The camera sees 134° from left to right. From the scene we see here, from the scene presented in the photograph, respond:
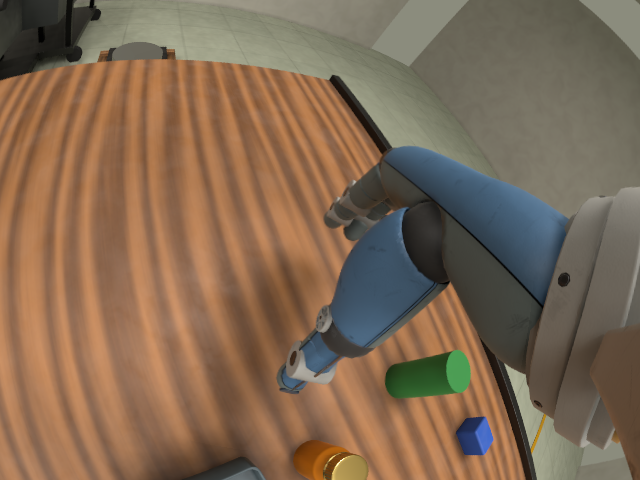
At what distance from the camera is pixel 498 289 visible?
0.231 ft

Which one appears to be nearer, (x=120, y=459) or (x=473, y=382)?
(x=120, y=459)

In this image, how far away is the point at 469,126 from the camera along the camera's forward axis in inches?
192.94

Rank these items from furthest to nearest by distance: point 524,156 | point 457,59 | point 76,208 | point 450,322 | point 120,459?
point 457,59 > point 524,156 > point 450,322 > point 76,208 > point 120,459

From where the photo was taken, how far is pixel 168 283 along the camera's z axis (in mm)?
299

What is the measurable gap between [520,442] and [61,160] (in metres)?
1.148

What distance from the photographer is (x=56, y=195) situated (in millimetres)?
253

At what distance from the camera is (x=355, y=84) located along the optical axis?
10.081 feet

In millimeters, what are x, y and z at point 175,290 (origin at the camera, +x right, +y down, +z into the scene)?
(-177, 62, 300)

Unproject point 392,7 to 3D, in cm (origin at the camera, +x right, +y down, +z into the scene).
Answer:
(134.0, -429.8, 364.7)

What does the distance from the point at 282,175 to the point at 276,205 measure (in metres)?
0.071

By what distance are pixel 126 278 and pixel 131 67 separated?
0.487 metres

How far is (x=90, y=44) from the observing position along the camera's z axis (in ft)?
4.420

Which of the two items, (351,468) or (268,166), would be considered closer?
(351,468)

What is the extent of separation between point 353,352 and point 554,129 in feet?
19.301

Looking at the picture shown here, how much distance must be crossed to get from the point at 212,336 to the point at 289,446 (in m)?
0.169

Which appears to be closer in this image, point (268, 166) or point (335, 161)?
point (268, 166)

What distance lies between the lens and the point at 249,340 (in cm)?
31.8

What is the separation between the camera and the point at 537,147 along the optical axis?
3855 mm

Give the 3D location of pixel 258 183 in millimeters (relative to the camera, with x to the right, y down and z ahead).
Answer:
(-103, -94, 442)

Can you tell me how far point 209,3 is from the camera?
257.5 centimetres

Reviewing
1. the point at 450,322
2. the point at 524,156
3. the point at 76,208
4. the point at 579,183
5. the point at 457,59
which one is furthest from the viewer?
the point at 457,59

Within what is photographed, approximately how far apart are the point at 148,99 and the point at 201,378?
0.490 meters
